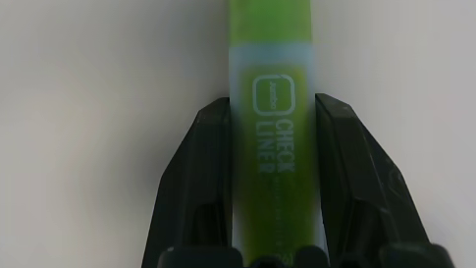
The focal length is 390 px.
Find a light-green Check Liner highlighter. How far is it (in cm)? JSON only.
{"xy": [271, 89], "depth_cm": 10.5}
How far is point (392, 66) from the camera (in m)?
0.12
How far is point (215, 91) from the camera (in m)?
0.12
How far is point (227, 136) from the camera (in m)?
0.10
